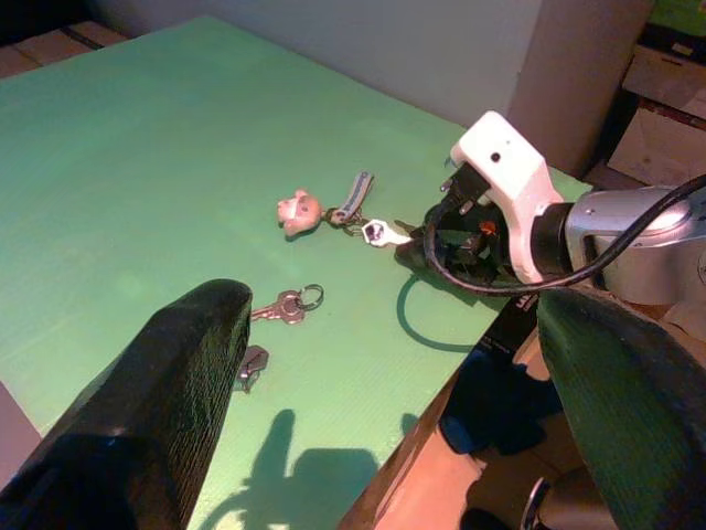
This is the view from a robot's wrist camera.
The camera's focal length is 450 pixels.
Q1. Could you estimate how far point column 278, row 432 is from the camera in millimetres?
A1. ~276 millimeters

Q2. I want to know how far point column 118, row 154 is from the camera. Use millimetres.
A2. ~442 millimeters

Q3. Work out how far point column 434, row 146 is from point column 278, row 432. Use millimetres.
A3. ~332 millimeters

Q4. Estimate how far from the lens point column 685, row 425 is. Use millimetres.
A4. ~59 millimeters

